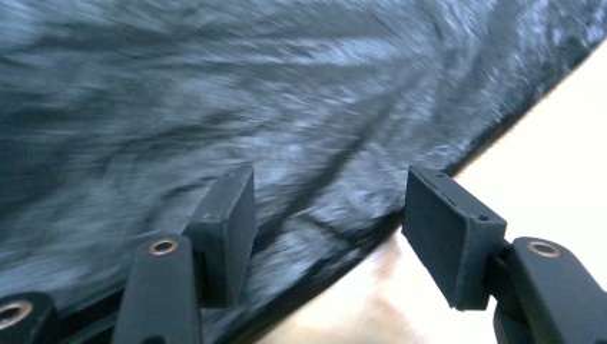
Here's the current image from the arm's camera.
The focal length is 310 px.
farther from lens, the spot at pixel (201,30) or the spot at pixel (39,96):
The spot at pixel (201,30).
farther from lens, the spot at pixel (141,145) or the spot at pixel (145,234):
The spot at pixel (141,145).
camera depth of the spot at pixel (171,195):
5.1 inches.
